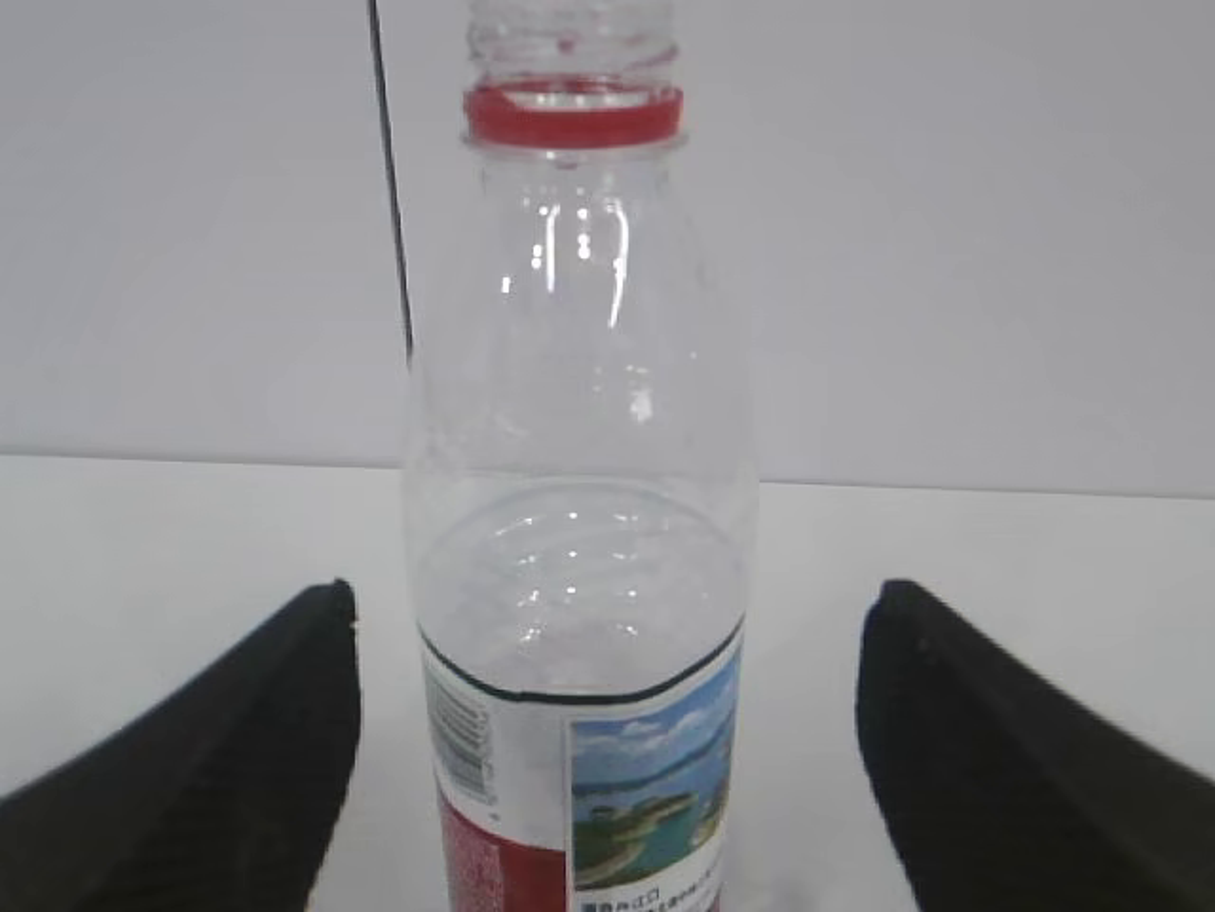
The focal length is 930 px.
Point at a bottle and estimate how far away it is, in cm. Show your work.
Location: (610, 350)
Endpoints: (407, 456), (750, 456)
Apparent span = 750 − 407 = 343 px
Actual span ≈ 16.6 cm
Depth = focal length × actual span ÷ apparent span = 930 × 16.6 ÷ 343 = 45.0 cm
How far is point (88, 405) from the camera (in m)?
0.450
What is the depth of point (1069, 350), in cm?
40.6
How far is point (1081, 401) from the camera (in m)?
0.418
